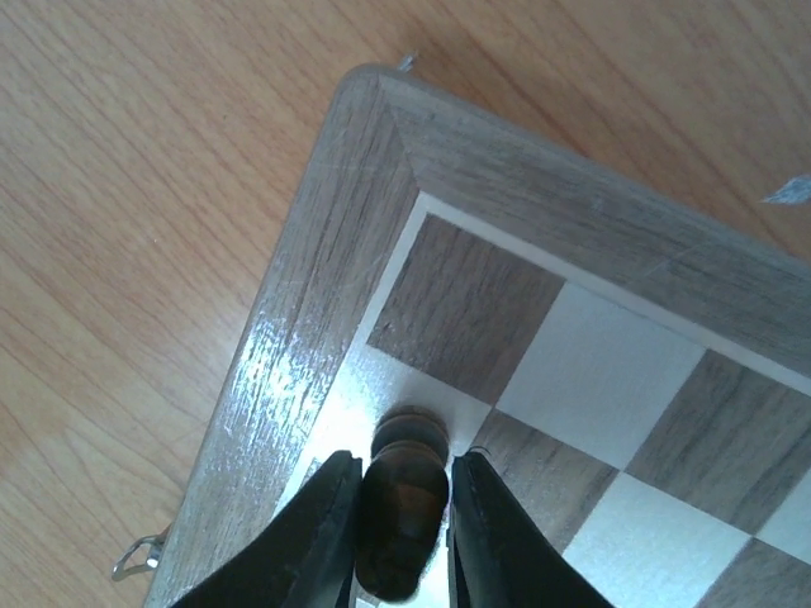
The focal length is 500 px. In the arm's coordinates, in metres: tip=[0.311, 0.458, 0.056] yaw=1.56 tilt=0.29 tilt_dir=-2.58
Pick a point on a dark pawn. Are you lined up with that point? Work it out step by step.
Dark pawn: at (403, 488)
Spot straight below the gripper: (411, 479)
Gap right in the image ≈ 0.001 m
Gap up in the image ≈ 0.006 m
Image right, in the arm's axes = (cos(yaw), sin(yaw)) = (cos(1.56), sin(1.56)) = (0.011, 1.000)
Image up, in the arm's axes = (-sin(yaw), cos(yaw)) = (-1.000, 0.011)
Move = gap right · image right + gap up · image up = 0.001 · (0.011, 1.000) + 0.006 · (-1.000, 0.011) = (-0.006, 0.001) m
Goal = tip + move = (0.311, 0.458) + (-0.006, 0.001) = (0.305, 0.459) m
Distance to move = √((-0.006)² + 0.001²) = 0.006 m
Lined up (within 0.02 m)? 0.006 < 0.02, so yes
